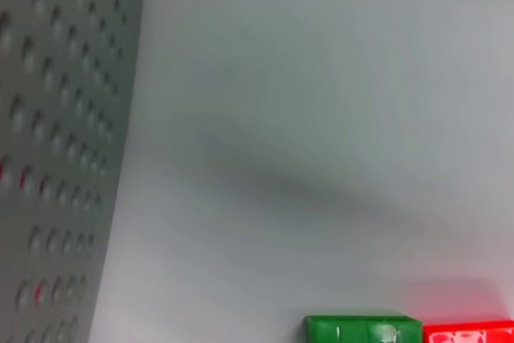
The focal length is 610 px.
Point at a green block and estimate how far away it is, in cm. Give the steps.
Position in the image: (340, 338)
Endpoints: (308, 340), (421, 340)
Apparent size = 421 - 308 = 113 px
True size ≈ 3.2 cm
Distance = focal length * true size / apparent size = 610 * 3.2 / 113 = 17.3 cm
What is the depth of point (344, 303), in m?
0.192
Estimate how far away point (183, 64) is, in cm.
20.8
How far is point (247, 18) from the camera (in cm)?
21.1
